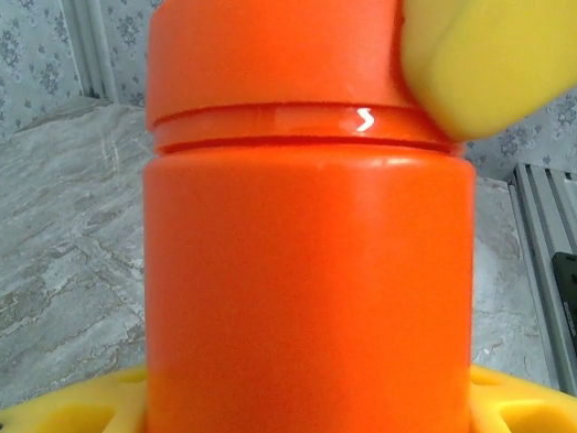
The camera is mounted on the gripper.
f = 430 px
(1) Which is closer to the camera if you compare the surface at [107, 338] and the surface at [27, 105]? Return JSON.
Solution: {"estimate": "surface at [107, 338]"}
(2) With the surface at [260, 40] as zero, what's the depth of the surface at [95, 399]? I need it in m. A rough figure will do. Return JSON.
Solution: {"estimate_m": 0.02}
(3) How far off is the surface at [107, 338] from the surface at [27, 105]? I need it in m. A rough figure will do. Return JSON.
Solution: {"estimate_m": 0.47}
